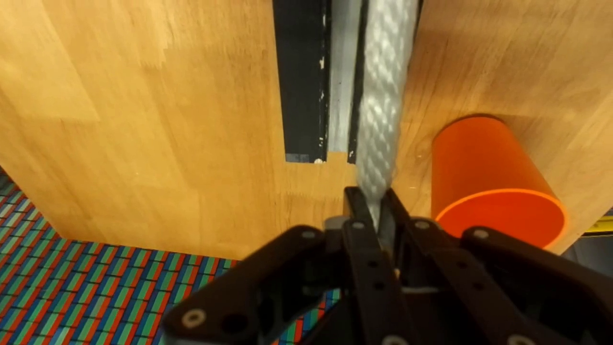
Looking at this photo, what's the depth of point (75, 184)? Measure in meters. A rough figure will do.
~0.39 m
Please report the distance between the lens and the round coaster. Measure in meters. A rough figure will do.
Not in this picture
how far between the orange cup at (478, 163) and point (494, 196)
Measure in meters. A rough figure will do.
~0.05 m
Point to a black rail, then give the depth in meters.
(302, 96), 0.20 m
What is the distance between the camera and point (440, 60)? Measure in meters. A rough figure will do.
~0.23 m
